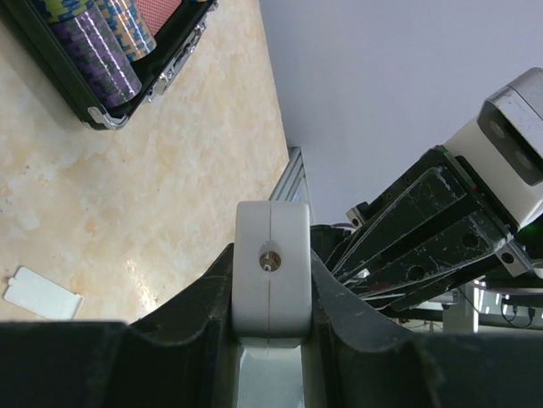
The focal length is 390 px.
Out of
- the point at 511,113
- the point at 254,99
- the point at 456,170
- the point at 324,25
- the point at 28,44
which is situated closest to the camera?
the point at 511,113

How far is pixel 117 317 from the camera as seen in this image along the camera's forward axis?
349 mm

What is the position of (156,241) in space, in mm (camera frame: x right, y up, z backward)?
(-121, -39, -402)

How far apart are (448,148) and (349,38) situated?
587mm

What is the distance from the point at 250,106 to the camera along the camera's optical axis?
63.6 cm

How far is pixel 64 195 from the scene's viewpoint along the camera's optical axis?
0.970 ft

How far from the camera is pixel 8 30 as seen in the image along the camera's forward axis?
254 millimetres

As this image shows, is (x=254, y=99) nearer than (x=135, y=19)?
No

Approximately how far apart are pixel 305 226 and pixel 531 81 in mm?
123

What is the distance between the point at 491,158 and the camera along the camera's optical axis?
0.20 meters

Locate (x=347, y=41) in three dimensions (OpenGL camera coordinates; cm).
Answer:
(14.4, 30.8, -73.1)

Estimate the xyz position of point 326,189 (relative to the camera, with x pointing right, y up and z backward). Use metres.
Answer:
(0.134, 0.035, -0.937)

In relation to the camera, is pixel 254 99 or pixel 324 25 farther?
pixel 324 25

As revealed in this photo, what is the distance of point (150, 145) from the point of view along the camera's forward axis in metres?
0.39

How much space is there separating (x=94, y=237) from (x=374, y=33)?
24.26 inches

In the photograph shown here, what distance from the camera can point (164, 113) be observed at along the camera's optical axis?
41.7 cm

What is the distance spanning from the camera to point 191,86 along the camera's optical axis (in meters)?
0.47

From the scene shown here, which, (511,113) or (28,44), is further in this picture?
(28,44)

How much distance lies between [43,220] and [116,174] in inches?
3.31

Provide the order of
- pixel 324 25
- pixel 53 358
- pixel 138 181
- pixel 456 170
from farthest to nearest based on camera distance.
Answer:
pixel 324 25, pixel 138 181, pixel 456 170, pixel 53 358

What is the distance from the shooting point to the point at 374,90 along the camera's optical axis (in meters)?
0.77

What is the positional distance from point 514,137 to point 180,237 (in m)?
0.35

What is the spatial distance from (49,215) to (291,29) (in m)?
0.61
